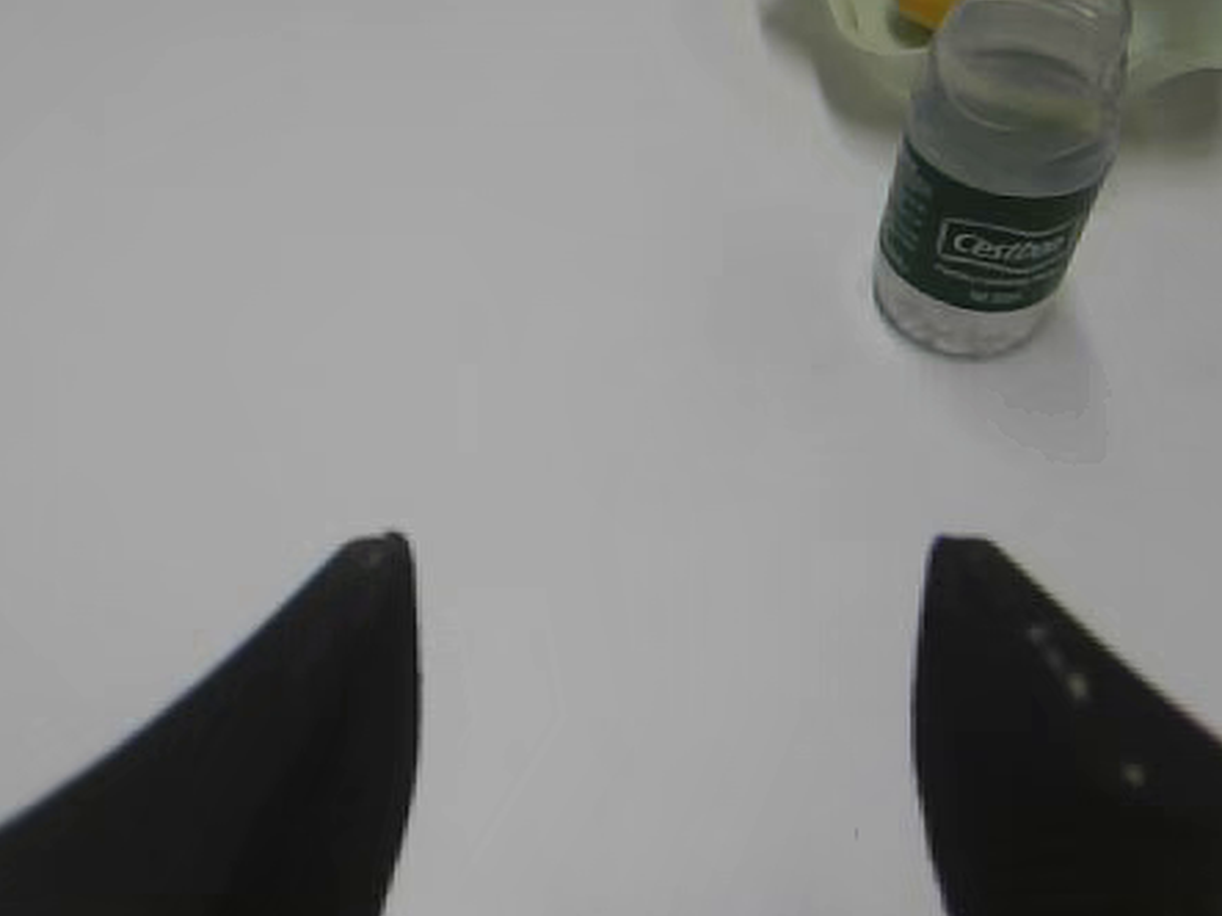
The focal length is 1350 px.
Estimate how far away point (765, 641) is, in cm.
37.9
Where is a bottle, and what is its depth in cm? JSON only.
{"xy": [1010, 133], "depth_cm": 38.8}
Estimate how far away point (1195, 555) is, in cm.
40.6
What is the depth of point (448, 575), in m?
0.39
